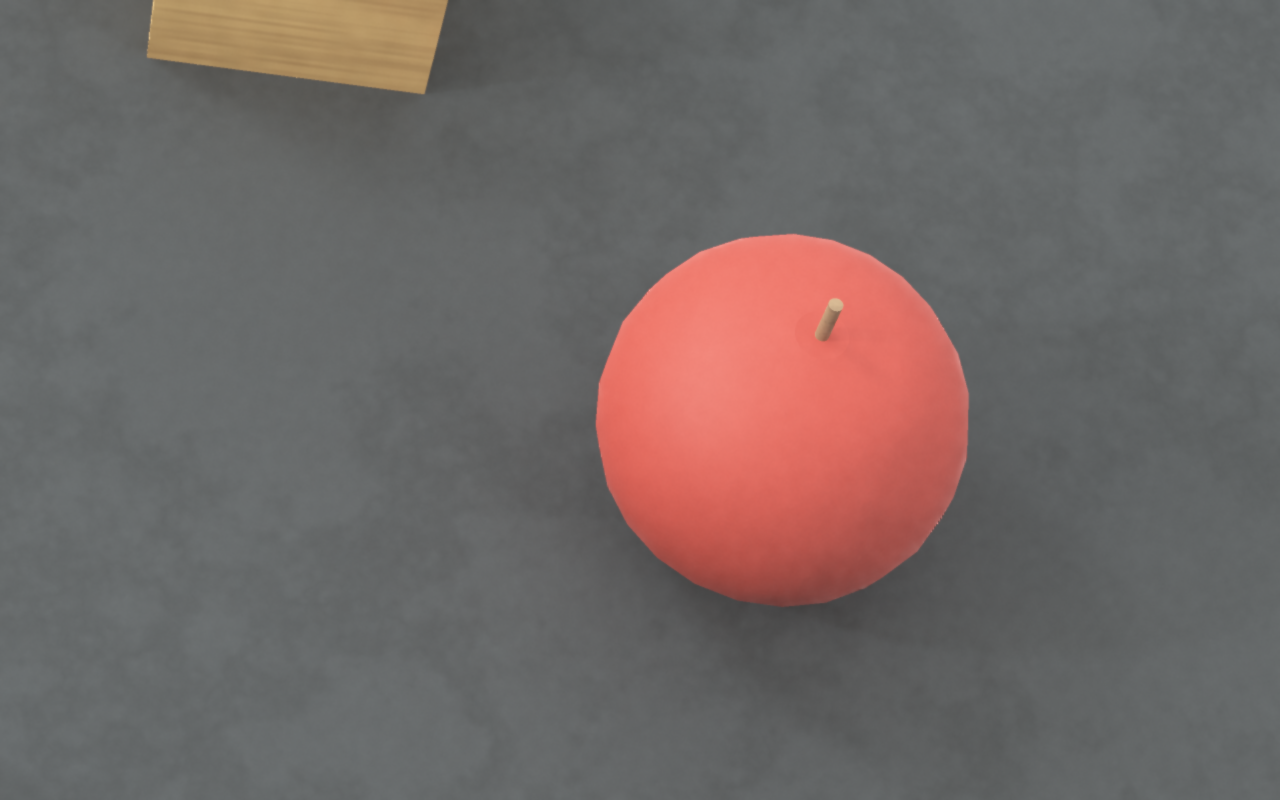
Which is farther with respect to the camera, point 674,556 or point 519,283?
point 519,283

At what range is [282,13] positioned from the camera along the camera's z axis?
0.692 metres

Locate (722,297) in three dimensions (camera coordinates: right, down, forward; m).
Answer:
(0.014, -0.017, 0.637)

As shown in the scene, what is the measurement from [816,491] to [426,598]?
0.255 ft

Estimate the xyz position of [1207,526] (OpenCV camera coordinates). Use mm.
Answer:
(106, 24, 700)

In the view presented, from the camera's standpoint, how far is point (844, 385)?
62.9 centimetres

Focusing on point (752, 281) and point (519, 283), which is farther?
point (519, 283)

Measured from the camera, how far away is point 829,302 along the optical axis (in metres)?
0.623

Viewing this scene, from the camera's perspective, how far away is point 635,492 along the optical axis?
642mm

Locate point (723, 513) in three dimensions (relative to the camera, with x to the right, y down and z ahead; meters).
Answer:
(0.014, 0.019, 0.631)

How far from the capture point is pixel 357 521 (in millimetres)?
666

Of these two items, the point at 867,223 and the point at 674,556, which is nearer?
the point at 674,556

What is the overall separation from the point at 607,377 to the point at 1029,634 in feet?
0.311

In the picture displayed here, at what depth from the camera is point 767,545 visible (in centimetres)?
63.3

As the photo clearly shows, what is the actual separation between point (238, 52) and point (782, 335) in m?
0.134

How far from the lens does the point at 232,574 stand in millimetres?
657

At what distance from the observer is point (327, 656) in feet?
2.141

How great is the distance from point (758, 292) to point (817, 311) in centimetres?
1.1

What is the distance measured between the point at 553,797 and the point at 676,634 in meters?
0.040

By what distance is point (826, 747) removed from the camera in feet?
2.173

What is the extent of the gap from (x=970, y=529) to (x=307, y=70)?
15.1 cm
